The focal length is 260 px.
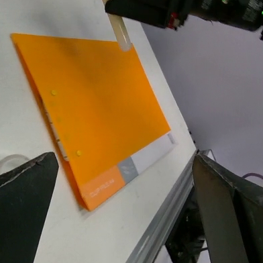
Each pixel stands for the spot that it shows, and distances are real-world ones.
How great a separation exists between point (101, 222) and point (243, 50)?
1.746 feet

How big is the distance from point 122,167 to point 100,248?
121 mm

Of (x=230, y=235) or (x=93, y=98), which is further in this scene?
(x=93, y=98)

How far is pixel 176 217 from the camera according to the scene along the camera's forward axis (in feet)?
1.691

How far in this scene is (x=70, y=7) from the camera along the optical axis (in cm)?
44.8

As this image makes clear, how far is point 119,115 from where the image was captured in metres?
0.462

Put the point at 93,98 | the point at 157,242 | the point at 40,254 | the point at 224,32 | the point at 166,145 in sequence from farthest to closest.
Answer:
the point at 224,32, the point at 166,145, the point at 157,242, the point at 93,98, the point at 40,254

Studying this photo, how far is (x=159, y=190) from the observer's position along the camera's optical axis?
509 mm

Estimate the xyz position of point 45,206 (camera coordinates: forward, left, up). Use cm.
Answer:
(13.3, 4.3, -3.8)

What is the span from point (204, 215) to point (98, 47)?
0.415m

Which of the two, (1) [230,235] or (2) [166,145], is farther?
(2) [166,145]

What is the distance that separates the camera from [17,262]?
10.1 cm

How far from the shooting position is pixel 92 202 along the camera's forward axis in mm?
346

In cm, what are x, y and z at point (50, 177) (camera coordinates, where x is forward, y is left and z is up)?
(13.8, 4.3, -2.4)

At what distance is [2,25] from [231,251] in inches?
13.94

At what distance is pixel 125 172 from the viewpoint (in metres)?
0.418

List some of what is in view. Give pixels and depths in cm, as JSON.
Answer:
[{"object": "folder", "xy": [91, 110], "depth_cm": 40.4}, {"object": "marker", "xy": [119, 31], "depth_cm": 33.9}]

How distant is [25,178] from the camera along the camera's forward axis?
108mm
